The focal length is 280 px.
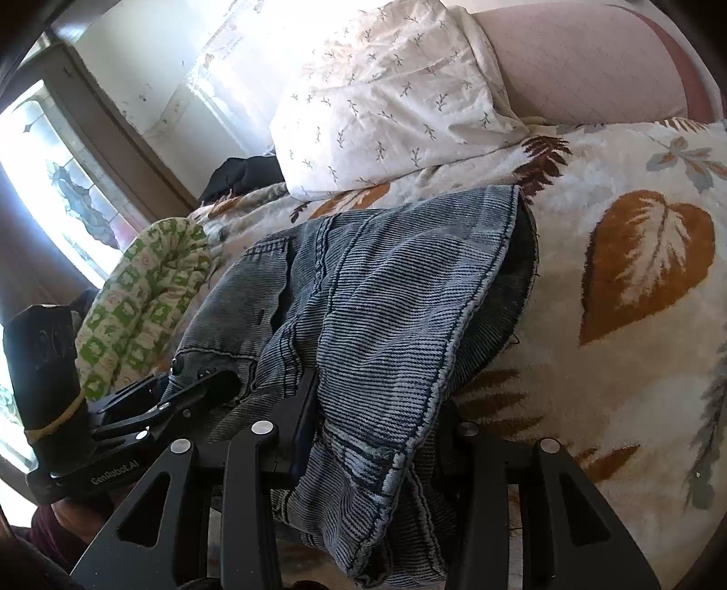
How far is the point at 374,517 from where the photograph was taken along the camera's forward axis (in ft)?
0.210

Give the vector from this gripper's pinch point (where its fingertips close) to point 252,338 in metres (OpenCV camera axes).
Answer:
(-0.070, -0.014, 0.037)

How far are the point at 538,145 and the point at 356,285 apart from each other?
0.294 meters

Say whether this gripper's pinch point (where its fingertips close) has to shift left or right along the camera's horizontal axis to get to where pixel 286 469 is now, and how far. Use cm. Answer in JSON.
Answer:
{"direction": "left", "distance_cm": 2.2}

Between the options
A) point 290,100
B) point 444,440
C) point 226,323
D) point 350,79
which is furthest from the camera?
point 290,100

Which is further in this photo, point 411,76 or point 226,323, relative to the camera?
point 411,76

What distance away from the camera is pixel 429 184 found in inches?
11.54

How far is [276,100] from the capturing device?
0.670 metres

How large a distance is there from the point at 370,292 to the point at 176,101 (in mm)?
1245

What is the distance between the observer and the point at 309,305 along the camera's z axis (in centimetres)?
13.2

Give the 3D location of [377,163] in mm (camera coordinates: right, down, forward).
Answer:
(22, -182, 333)

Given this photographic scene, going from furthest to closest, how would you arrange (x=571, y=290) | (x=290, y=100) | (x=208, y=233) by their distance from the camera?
(x=208, y=233)
(x=290, y=100)
(x=571, y=290)

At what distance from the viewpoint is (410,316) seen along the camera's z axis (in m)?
0.095

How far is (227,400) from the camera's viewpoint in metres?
0.143

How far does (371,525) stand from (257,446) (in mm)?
42

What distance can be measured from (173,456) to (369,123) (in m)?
0.373

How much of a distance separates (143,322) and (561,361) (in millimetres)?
555

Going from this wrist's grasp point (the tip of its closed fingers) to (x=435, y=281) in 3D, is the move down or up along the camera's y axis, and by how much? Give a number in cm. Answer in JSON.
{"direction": "up", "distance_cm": 4.4}

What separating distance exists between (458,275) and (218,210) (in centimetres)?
64.5

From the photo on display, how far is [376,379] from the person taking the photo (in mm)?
88

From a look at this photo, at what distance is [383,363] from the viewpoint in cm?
8.9

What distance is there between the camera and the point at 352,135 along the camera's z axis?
0.321m

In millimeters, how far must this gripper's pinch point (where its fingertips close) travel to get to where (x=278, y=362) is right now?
43

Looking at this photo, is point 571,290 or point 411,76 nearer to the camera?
point 571,290

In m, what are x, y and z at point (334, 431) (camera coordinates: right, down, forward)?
(-0.009, 0.044, 0.088)

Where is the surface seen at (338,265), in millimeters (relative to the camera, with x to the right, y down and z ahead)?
(-11, -18, 131)

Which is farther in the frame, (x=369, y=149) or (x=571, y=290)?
(x=369, y=149)
